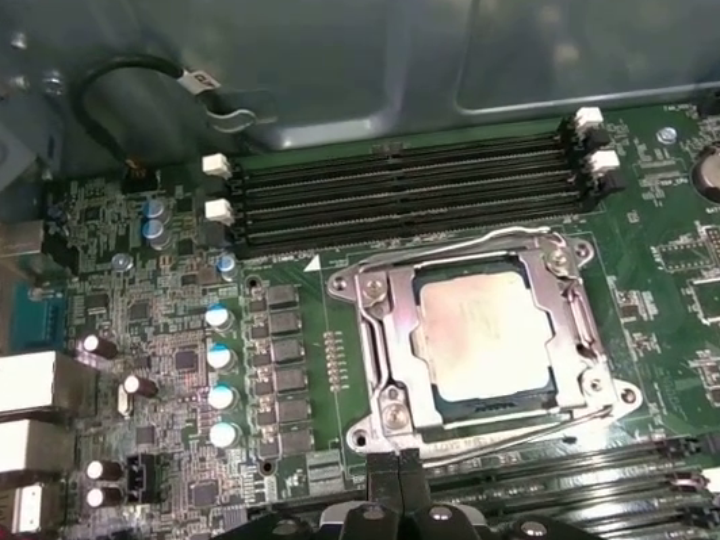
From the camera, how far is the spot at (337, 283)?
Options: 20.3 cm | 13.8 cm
20.3 cm
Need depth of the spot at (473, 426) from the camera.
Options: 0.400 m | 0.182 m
0.182 m
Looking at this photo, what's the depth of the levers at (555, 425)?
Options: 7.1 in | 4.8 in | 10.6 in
7.1 in
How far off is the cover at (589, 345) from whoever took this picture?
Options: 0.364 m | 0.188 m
0.188 m
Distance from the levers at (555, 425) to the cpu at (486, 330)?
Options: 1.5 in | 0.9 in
1.5 in
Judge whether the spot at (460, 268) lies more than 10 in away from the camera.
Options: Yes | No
No
